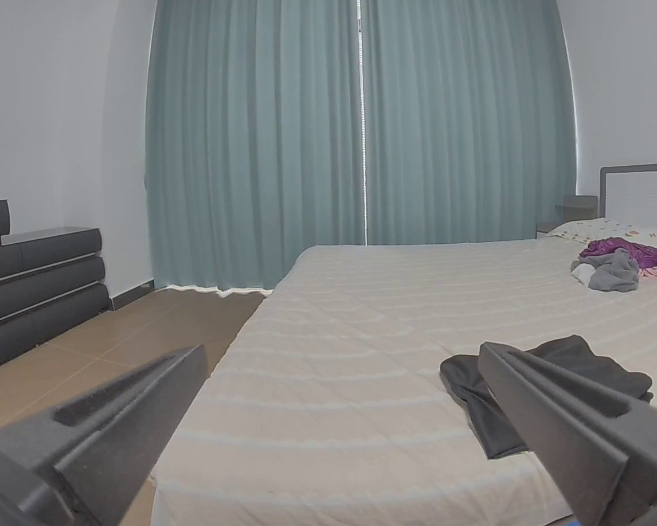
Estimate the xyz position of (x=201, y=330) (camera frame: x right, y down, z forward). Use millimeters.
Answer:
(-701, 390, 1601)

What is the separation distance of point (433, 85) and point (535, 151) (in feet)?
2.981

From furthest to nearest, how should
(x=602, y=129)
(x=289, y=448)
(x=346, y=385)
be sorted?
(x=602, y=129)
(x=346, y=385)
(x=289, y=448)

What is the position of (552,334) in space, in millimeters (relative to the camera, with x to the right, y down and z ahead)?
(492, 179, 561)

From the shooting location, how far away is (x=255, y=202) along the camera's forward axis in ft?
6.589

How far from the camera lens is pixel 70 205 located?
63.11 inches

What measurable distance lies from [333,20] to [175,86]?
50.08 inches

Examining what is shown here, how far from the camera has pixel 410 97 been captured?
1.715 meters

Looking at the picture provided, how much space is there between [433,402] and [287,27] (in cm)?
225.8

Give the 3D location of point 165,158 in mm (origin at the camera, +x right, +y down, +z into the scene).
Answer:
(-1223, -731, 1961)

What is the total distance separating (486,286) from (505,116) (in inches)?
60.25

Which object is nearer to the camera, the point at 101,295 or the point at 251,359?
the point at 251,359

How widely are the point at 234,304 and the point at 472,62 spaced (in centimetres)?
234.8

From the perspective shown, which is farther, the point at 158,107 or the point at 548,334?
the point at 158,107

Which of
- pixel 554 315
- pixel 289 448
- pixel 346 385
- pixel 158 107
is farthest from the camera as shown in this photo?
pixel 158 107

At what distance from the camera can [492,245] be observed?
155.2 cm

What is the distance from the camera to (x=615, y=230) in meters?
1.129

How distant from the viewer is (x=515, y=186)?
182.7cm

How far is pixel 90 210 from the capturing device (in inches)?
63.39

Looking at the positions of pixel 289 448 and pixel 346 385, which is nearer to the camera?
pixel 289 448

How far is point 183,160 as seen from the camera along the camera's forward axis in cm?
195.7

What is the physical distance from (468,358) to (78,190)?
2.259m

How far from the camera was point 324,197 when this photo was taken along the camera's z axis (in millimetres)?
1938
